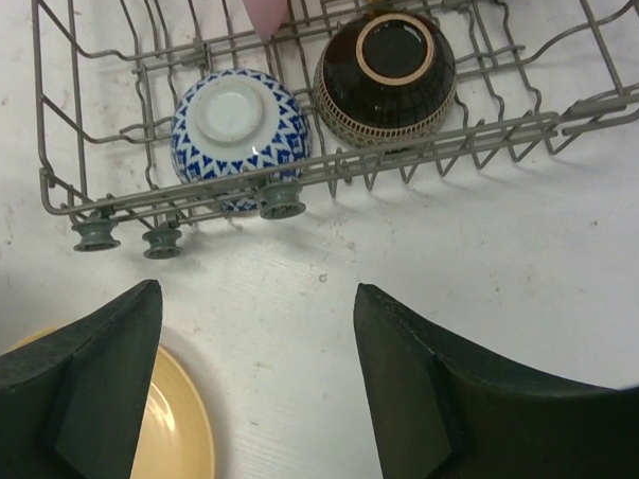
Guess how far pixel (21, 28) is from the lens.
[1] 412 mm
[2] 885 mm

1

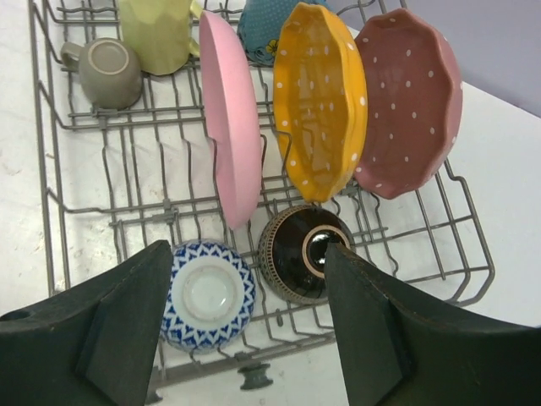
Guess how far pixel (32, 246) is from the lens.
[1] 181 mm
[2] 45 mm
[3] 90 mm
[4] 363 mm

4

